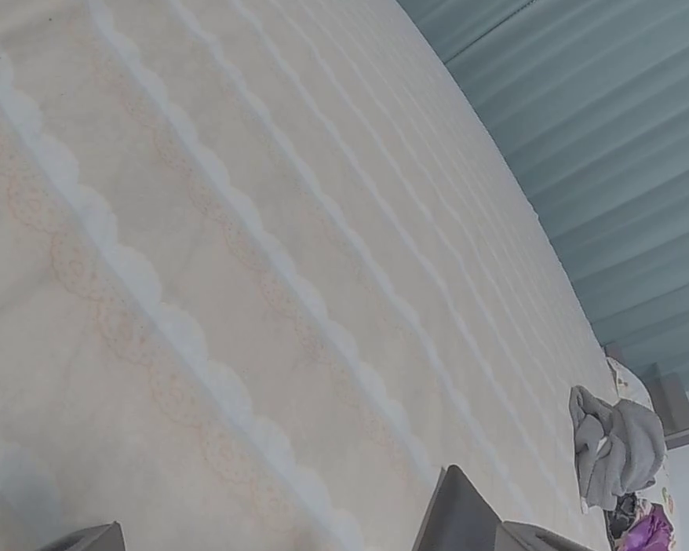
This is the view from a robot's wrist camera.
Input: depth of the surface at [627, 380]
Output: Roughly 1217 mm.
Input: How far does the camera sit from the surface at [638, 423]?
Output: It's about 523 mm away.
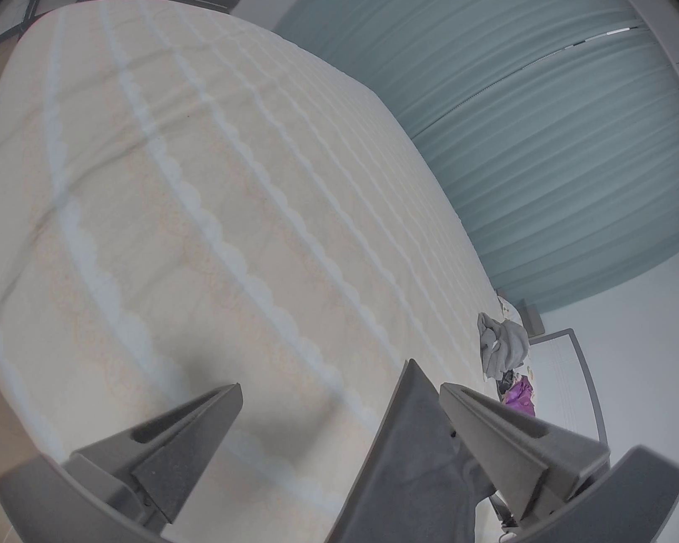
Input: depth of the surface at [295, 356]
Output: Roughly 143 mm.
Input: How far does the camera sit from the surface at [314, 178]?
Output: It's about 243 mm away.
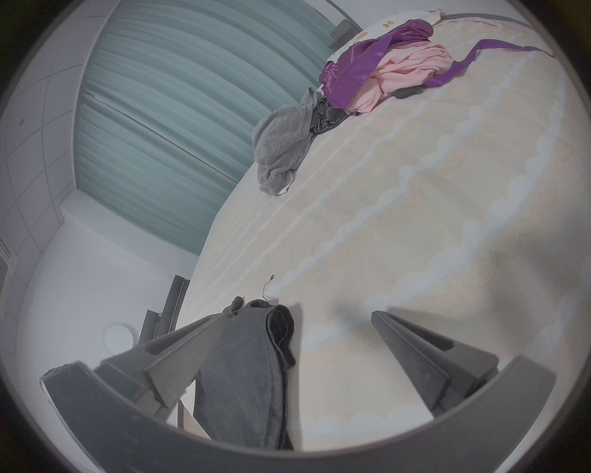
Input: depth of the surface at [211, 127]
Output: Roughly 1172 mm.
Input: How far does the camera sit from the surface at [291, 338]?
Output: It's about 145 mm away.
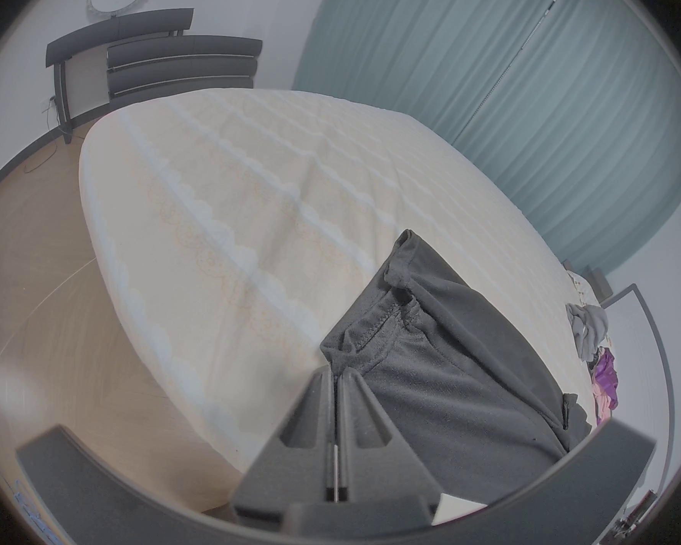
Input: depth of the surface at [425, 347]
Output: Roughly 136 mm.
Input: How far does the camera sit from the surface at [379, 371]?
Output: It's about 115 mm away.
